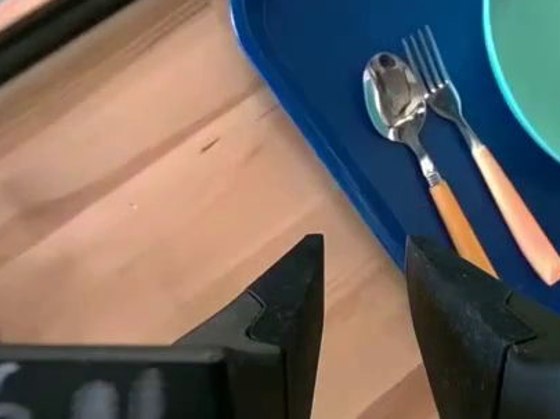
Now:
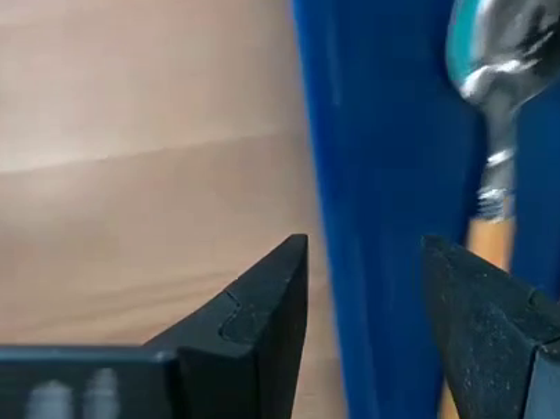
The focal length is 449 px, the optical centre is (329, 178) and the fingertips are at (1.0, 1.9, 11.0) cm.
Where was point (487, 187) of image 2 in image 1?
[426, 172]
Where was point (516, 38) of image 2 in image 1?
[397, 111]
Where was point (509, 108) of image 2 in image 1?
[415, 135]
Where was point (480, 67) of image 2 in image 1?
[391, 127]
